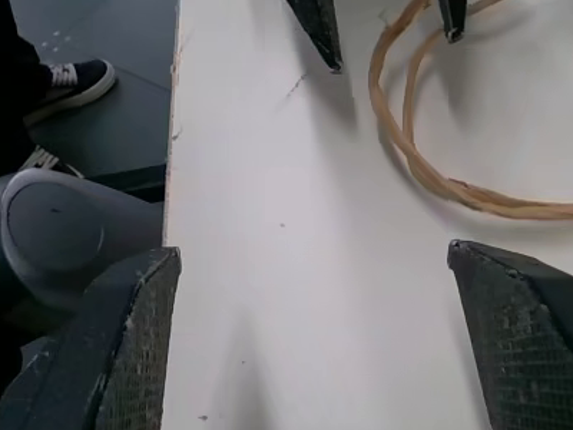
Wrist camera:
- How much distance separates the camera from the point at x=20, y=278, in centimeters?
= 29.7
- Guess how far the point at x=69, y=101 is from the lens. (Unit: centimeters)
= 127.2
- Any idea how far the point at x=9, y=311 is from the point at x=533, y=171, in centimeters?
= 27.4
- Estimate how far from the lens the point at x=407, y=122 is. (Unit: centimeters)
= 17.8
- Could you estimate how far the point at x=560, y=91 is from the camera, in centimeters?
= 18.4
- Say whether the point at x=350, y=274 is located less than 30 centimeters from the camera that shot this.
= yes
